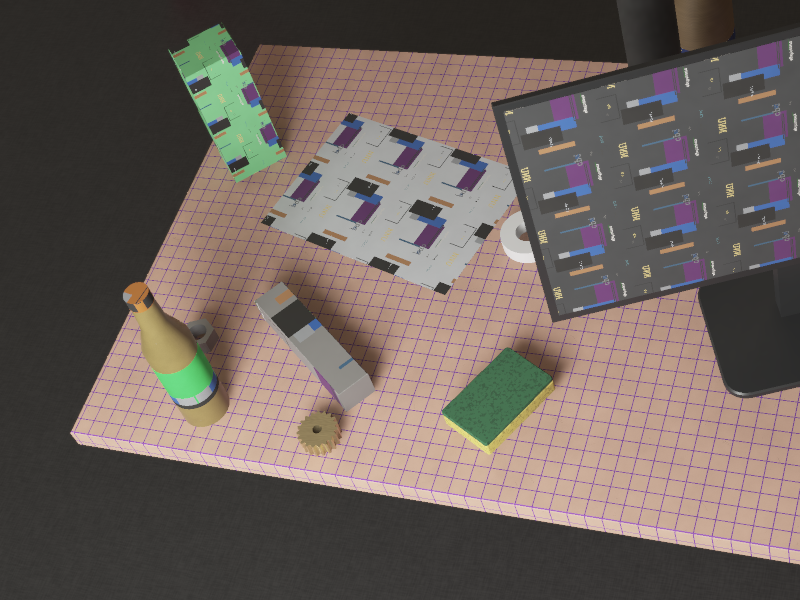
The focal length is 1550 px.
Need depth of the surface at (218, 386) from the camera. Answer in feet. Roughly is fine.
6 ft
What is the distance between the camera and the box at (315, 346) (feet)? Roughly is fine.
6 ft
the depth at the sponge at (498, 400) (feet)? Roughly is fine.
6 ft
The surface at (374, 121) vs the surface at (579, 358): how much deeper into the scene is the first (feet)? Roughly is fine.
1 ft
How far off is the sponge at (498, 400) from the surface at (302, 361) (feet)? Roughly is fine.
1 ft
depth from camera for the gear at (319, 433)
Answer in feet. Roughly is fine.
6 ft
